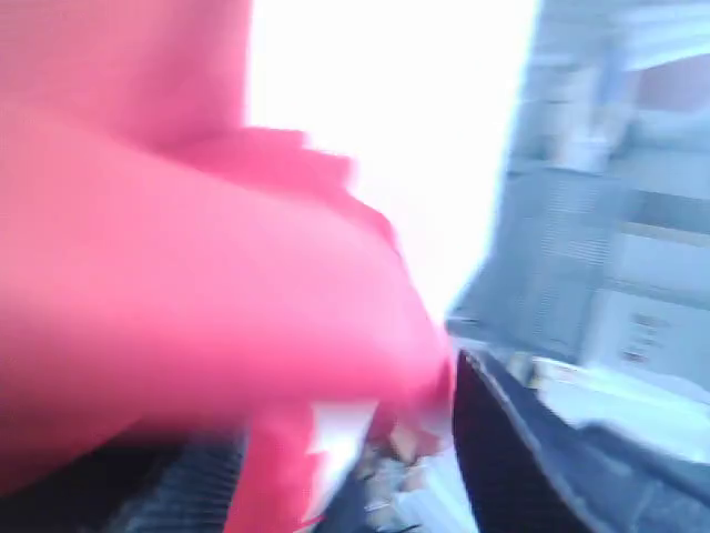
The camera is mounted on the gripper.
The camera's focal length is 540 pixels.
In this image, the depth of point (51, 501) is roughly 2.5 inches.
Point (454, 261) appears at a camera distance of 21.2 inches.
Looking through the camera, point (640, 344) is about 110.0 inches away.
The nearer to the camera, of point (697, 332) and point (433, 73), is point (433, 73).
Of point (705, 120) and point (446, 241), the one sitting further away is point (705, 120).
